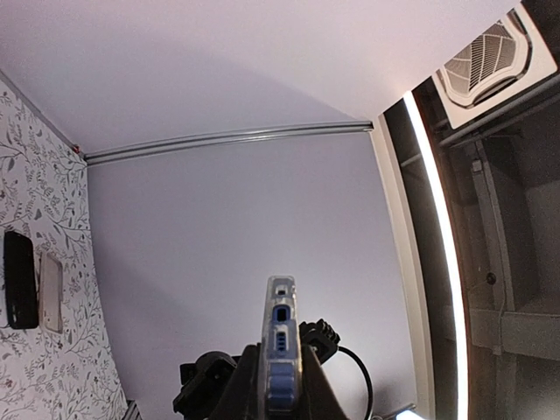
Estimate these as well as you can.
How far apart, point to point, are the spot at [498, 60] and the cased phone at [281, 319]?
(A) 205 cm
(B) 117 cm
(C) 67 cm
(A)
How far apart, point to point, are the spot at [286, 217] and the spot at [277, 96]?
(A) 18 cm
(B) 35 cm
(B)
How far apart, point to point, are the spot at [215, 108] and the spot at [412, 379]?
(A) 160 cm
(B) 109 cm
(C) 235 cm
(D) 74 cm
(B)
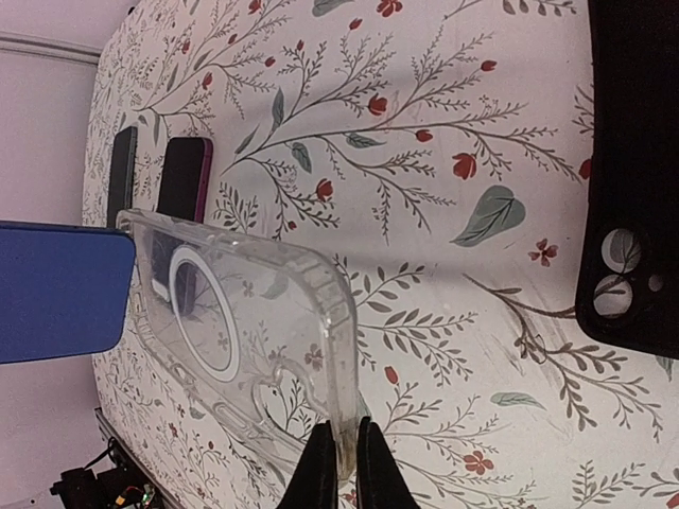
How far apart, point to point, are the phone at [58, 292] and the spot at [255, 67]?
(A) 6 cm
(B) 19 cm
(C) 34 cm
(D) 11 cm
(B)
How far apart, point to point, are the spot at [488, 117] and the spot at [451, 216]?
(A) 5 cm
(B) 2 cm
(A)
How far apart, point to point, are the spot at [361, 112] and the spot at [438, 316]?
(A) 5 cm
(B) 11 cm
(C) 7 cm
(B)
